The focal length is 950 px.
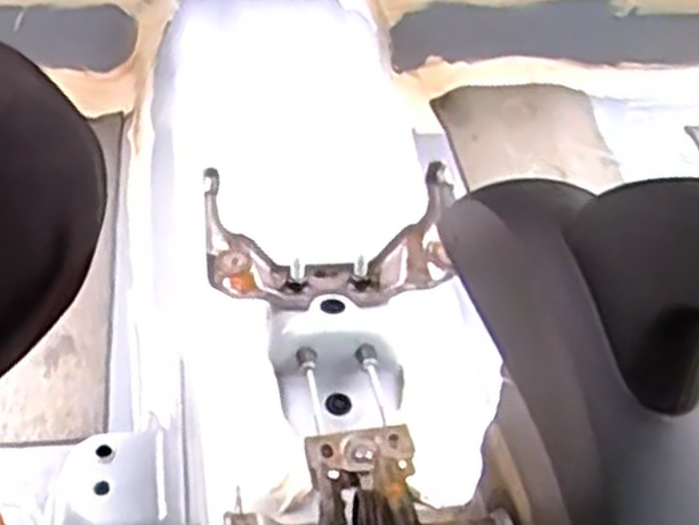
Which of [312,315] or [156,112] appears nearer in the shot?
[312,315]

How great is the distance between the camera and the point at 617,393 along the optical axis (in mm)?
306

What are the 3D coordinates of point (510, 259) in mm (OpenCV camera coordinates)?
(63, -1, 376)

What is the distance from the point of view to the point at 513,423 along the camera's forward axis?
429 mm

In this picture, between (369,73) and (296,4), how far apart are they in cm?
9.9

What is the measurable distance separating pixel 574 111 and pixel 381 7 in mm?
236

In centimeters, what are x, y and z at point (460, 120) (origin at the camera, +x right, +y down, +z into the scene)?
(11.7, -15.1, 101.0)

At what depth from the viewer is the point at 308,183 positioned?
972mm

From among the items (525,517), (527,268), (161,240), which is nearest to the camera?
(527,268)

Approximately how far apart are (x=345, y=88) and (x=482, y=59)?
0.207 m

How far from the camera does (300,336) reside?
1.969 ft

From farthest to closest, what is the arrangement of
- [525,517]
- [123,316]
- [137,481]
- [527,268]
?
[123,316] > [137,481] > [525,517] > [527,268]

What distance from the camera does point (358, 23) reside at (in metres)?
0.926

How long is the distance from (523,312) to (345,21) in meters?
0.613

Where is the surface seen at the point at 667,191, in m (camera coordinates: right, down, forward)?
(0.094, -0.021, 0.283)

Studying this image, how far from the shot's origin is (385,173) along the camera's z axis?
980mm

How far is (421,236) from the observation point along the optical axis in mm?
636

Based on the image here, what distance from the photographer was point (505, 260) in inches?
15.08

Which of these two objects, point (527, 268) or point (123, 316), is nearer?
point (527, 268)

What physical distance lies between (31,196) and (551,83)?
0.858 m

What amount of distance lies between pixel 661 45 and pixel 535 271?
879mm

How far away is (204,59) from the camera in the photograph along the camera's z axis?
92.0 cm

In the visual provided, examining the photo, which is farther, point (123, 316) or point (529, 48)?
point (529, 48)
